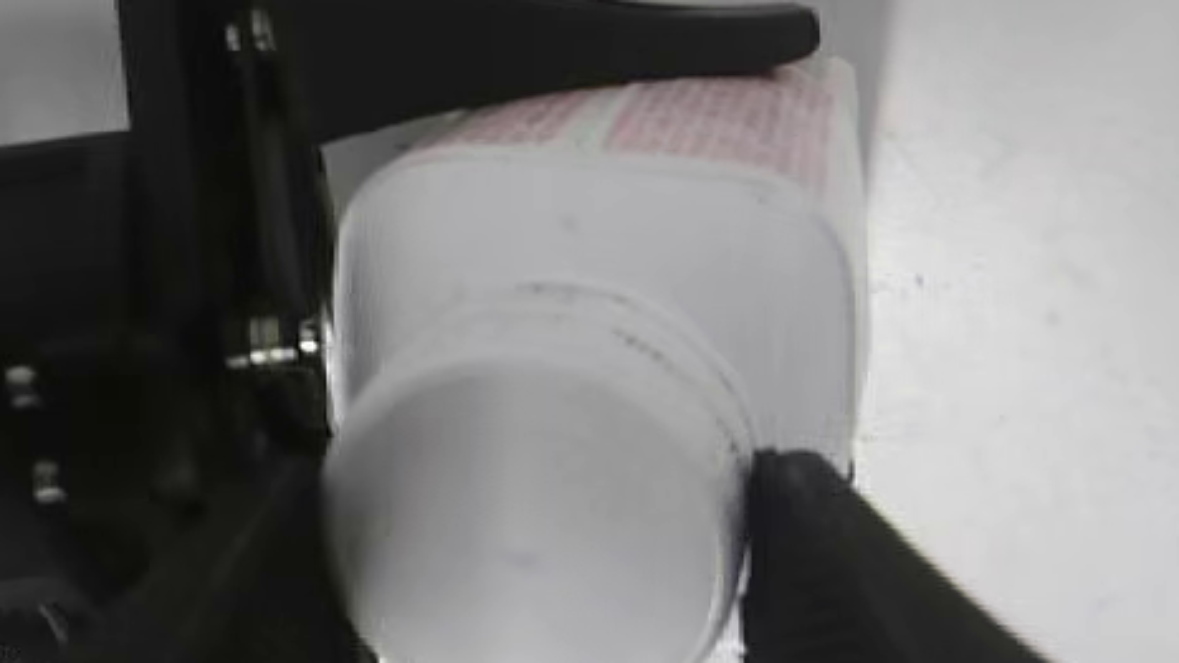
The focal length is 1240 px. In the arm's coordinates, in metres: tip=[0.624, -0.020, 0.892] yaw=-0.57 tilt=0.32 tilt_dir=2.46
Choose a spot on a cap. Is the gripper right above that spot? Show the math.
Cap: at (527, 542)
Spot straight below the gripper: (540, 547)
Gap right in the picture: about 0.003 m
Gap up in the picture: about 0.009 m
Picture right, in the arm's axes = (cos(yaw), sin(yaw)) = (cos(-0.57), sin(-0.57)) = (0.842, -0.540)
Picture up, in the arm's axes = (-sin(yaw), cos(yaw)) = (0.540, 0.842)
Move = gap right * picture right + gap up * picture up = 0.003 * (0.842, -0.540) + 0.009 * (0.540, 0.842) = (0.007, 0.006) m
Goal = tip + move = (0.624, -0.020) + (0.007, 0.006) = (0.631, -0.014) m
Length of the move = sqrt(0.007^2 + 0.006^2) = 0.009 m
Lined up (within 0.02 m)? 0.009 < 0.02, so yes
